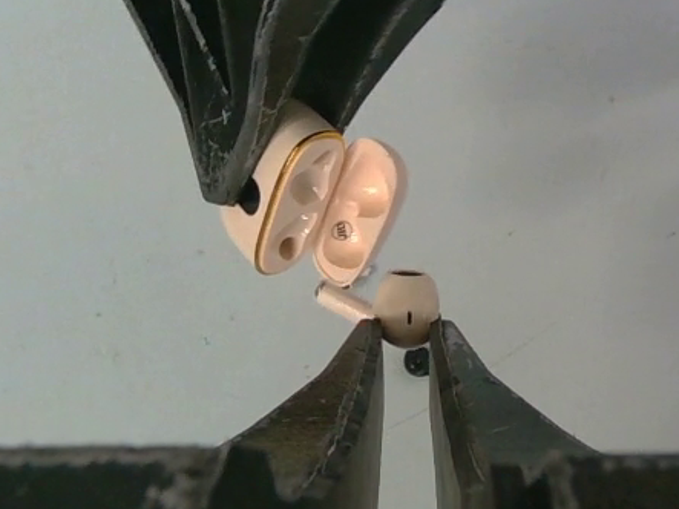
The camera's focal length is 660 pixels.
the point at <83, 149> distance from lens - 37 centimetres
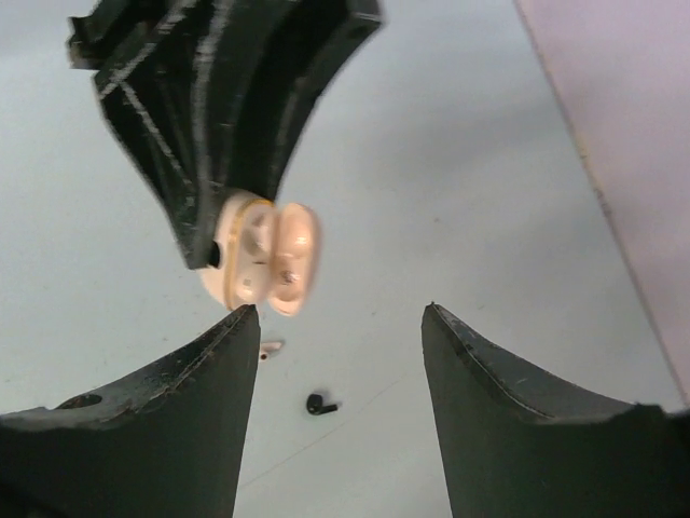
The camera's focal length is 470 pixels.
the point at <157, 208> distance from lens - 39 centimetres
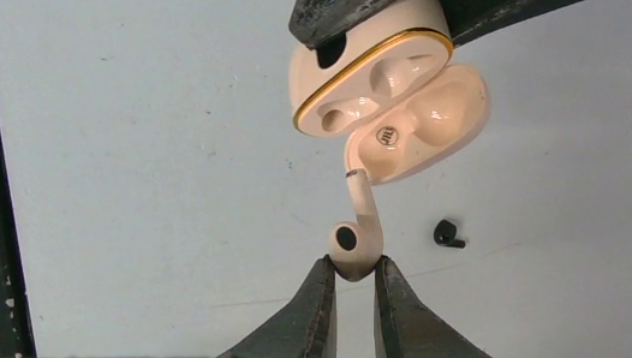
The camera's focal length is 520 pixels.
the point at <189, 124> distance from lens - 29 centimetres
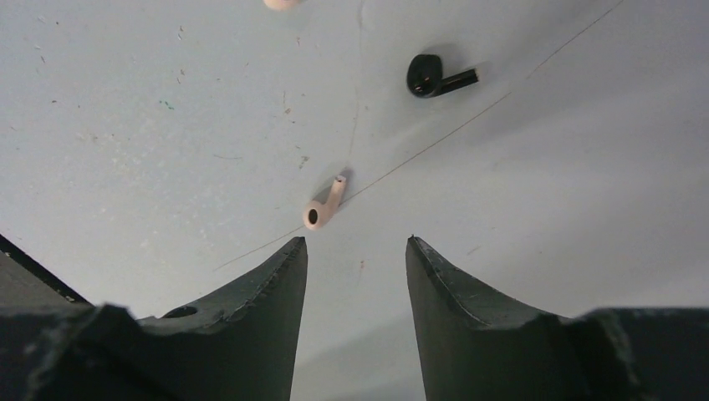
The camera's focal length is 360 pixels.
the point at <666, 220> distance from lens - 19 centimetres
